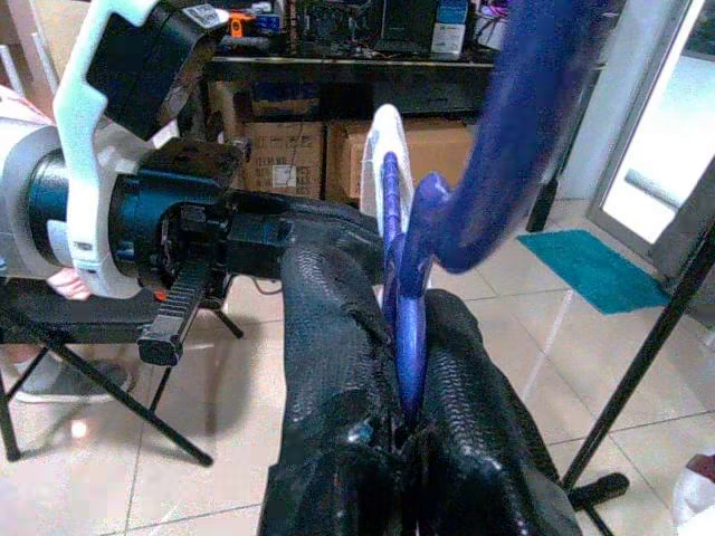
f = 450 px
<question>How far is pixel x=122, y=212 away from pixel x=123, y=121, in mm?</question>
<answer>32 millimeters</answer>
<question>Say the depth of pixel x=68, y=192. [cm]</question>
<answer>15.0 centimeters</answer>
